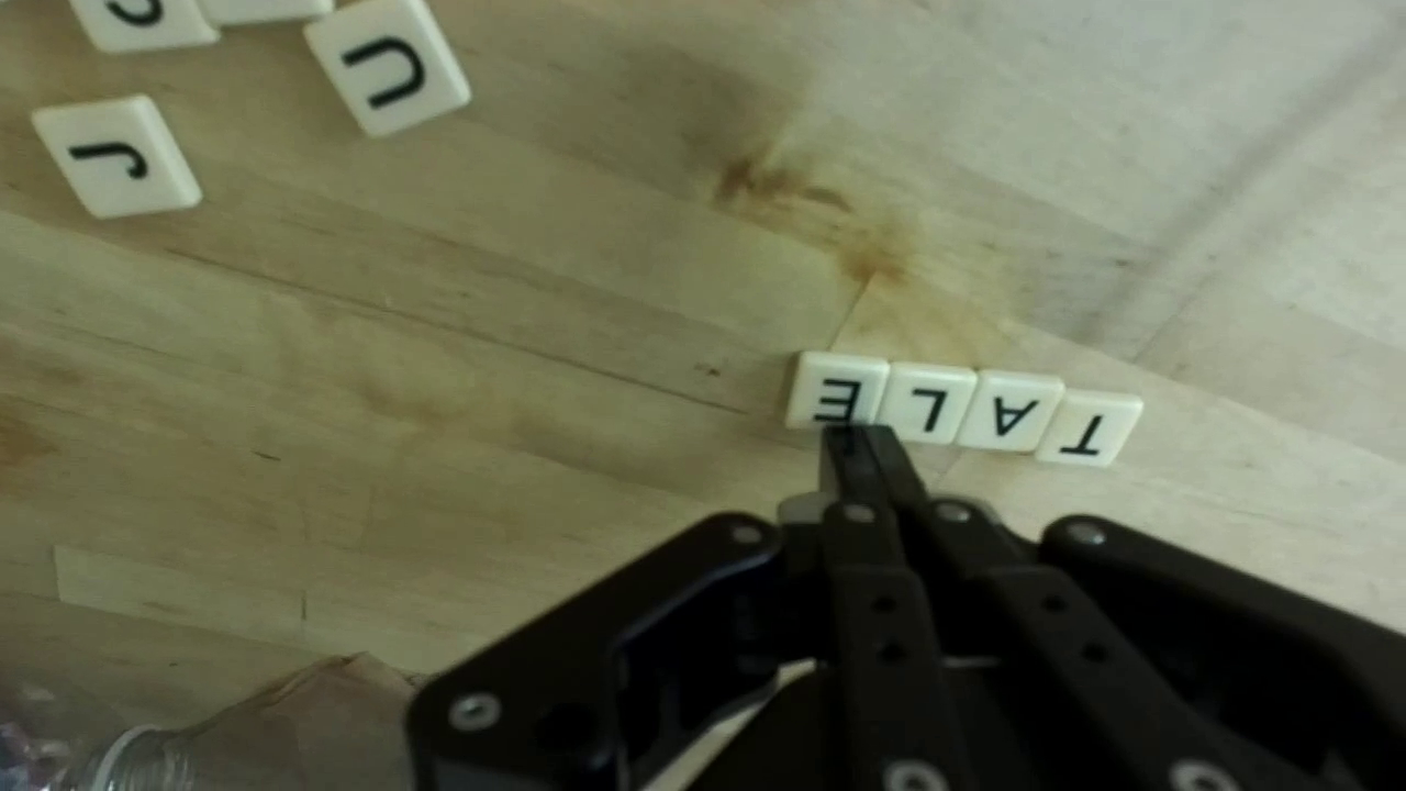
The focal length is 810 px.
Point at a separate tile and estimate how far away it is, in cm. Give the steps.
Position in the image: (1095, 415)
Endpoints: (1050, 424), (1131, 432)
Span in pixels = √((1131 - 1050)² + (432 - 424)²) = 81 px
True span ≈ 1.9 cm
Depth = focal length × true span / span in pixels = 810 × 1.9 / 81 = 19.0 cm
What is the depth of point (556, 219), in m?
0.15
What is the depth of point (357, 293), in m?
0.15
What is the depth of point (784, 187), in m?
0.14
